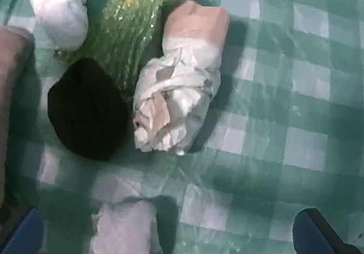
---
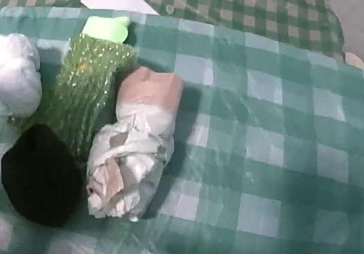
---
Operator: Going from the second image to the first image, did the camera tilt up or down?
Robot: down
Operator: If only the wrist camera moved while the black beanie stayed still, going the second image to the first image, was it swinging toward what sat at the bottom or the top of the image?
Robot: the bottom
